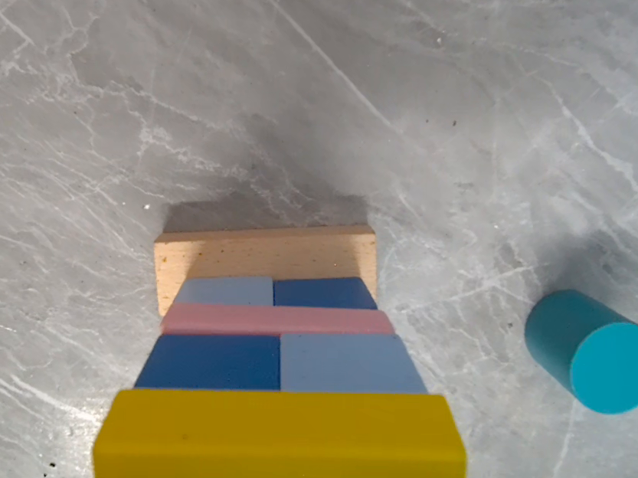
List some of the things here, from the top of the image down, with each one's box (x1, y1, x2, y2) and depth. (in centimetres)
1. wooden block: [154, 225, 377, 316], 17.3 cm
2. blue block: [272, 277, 377, 309], 15.6 cm
3. blue block: [174, 277, 274, 306], 15.8 cm
4. pink block: [162, 303, 394, 336], 13.6 cm
5. blue block: [280, 334, 428, 394], 11.3 cm
6. blue block: [134, 335, 280, 391], 11.6 cm

